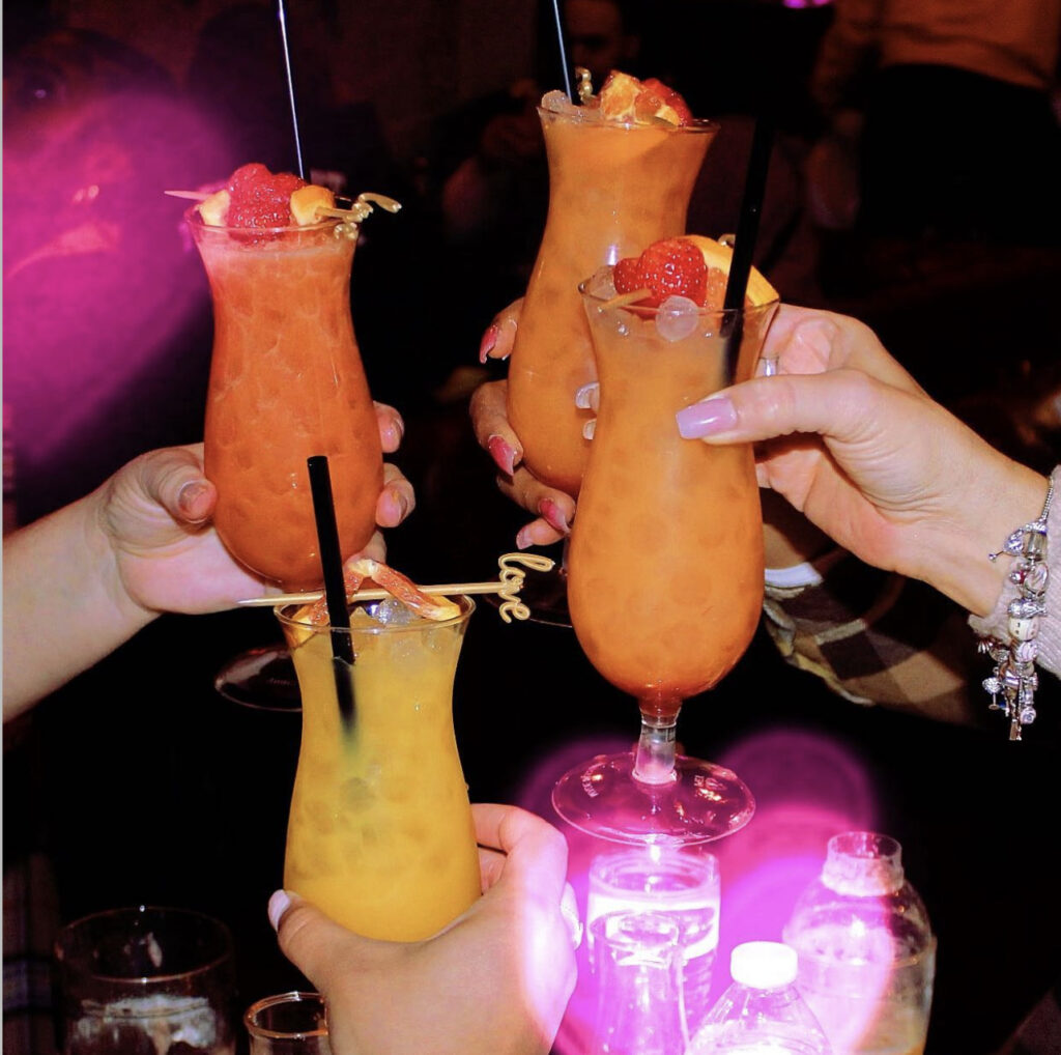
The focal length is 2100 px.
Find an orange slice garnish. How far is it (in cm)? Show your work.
Position in the image: (405, 590)
Endpoints: (352, 561), (454, 617)
Size in the image = sqrt((454 - 352)**2 + (617 - 561)**2) = 116 px
Physical size ~ 4.4 cm
Depth = focal length * physical size / size in the image = 2100 * 4.4 / 116 = 79.7 cm
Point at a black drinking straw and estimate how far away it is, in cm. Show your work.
Position in the image: (334, 583)
Endpoints: (316, 454), (350, 723)
Size in the image = sqrt((350 - 316)**2 + (723 - 454)**2) = 271 px
Physical size ~ 10.0 cm
Depth = focal length * physical size / size in the image = 2100 * 10.0 / 271 = 77.5 cm
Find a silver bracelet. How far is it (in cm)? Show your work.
Position in the image: (1022, 624)
Endpoints: (1009, 737), (1052, 480)
Size in the image = sqrt((1052 - 1009)**2 + (737 - 480)**2) = 261 px
Physical size ~ 11.5 cm
Depth = focal length * physical size / size in the image = 2100 * 11.5 / 261 = 92.5 cm
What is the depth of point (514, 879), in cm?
77.2
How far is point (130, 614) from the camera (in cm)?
111.9
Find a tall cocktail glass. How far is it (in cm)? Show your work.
Position in the image: (663, 564)
Endpoints: (655, 839), (667, 313)
Size in the image = sqrt((667 - 655)**2 + (839 - 313)**2) = 526 px
Physical size ~ 21.2 cm
Depth = focal length * physical size / size in the image = 2100 * 21.2 / 526 = 84.6 cm
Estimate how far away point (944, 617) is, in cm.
118.9
